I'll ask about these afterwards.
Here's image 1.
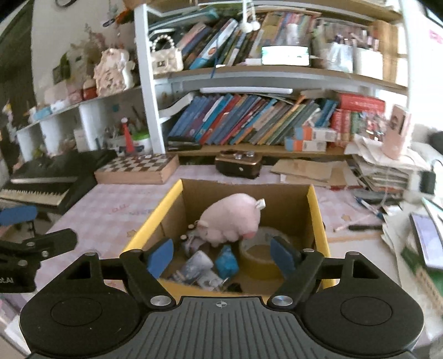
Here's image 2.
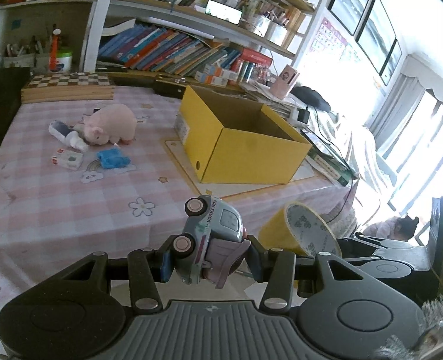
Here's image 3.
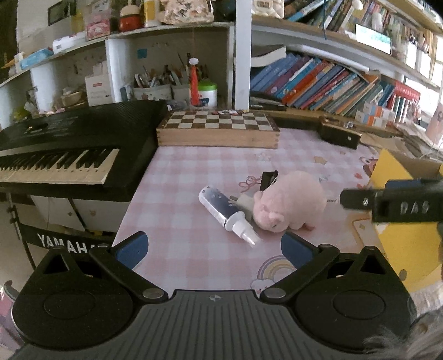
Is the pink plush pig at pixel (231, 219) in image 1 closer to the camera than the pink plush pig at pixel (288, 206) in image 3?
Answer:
No
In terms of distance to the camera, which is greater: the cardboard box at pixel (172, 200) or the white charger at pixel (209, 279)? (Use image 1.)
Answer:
The cardboard box
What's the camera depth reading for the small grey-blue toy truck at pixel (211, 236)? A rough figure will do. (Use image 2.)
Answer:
13 centimeters
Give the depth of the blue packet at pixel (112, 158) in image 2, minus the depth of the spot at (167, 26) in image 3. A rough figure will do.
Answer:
-11 centimeters
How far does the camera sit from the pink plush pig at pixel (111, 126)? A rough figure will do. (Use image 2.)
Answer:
37 centimeters
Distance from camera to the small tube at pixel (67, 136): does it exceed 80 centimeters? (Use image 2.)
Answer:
No
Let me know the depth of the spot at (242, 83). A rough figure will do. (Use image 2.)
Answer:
99 centimeters
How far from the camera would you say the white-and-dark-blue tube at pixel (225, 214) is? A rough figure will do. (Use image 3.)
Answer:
28 centimeters
